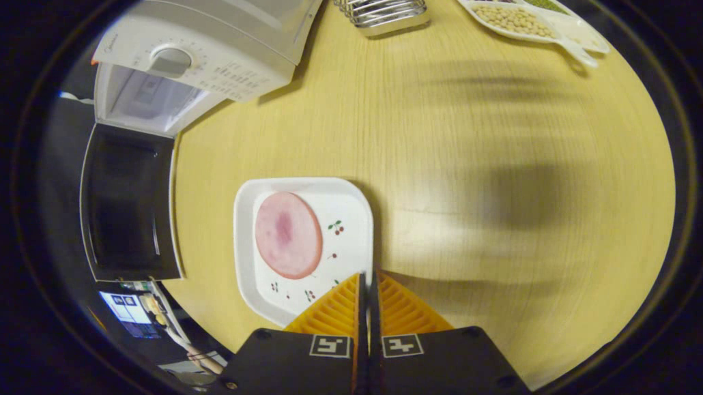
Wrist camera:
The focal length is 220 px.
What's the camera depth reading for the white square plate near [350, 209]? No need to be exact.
The camera is 16 centimetres from the white square plate near [350, 209].
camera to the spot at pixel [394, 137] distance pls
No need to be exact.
About 15 centimetres from the camera.
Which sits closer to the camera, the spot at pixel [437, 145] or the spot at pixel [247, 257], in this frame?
The spot at pixel [437, 145] is closer to the camera.
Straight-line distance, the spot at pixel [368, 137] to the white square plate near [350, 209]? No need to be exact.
6 centimetres
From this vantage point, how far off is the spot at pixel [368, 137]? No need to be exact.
Somewhere near 16 centimetres.
